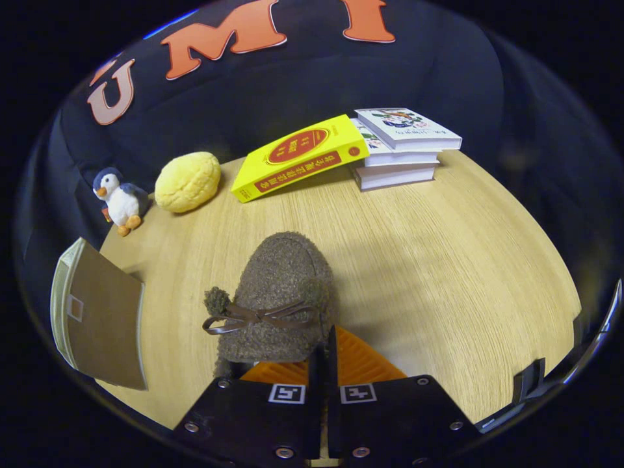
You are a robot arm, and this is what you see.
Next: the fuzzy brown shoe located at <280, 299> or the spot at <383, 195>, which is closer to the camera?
The fuzzy brown shoe located at <280, 299>
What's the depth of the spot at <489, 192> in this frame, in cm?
29.0 centimeters
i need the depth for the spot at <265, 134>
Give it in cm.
54.3 centimeters
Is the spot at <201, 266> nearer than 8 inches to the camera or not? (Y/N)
N
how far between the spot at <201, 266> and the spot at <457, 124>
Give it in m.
0.810 meters
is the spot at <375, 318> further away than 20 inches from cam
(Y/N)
N
